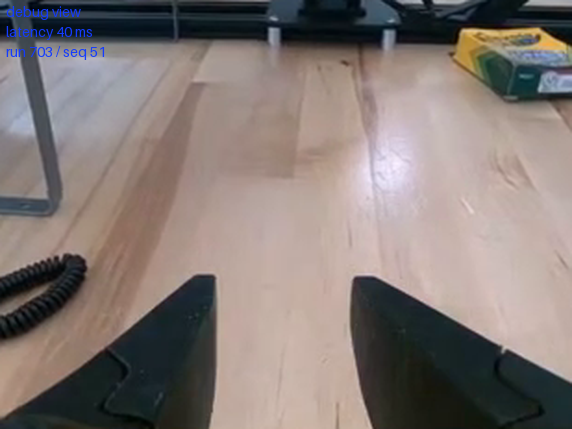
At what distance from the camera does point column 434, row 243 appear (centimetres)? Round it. 31 cm
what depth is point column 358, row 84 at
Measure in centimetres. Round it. 49 cm
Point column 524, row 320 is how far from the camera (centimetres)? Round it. 27 cm
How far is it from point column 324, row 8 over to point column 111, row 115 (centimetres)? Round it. 25 cm
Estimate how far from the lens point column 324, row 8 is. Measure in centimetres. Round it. 57 cm
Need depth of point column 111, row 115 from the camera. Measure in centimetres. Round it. 43 cm
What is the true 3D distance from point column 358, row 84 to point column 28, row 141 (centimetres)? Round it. 26 cm
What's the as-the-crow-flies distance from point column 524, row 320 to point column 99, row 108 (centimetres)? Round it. 33 cm
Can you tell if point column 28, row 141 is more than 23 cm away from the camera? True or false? true
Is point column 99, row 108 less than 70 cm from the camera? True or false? true
